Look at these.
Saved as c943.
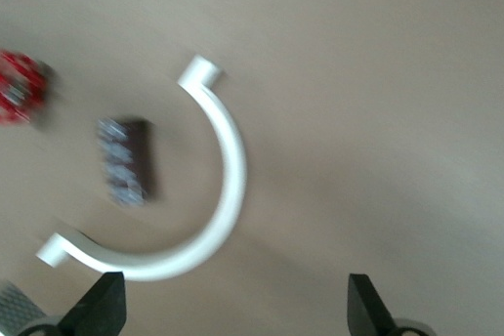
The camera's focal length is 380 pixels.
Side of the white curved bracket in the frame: left.
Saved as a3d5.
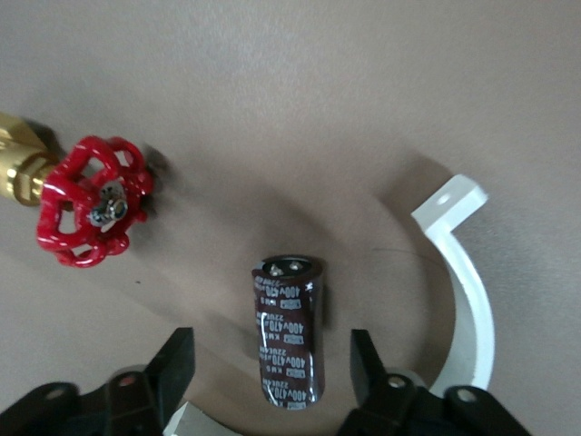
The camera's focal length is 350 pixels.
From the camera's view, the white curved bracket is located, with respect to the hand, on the right.
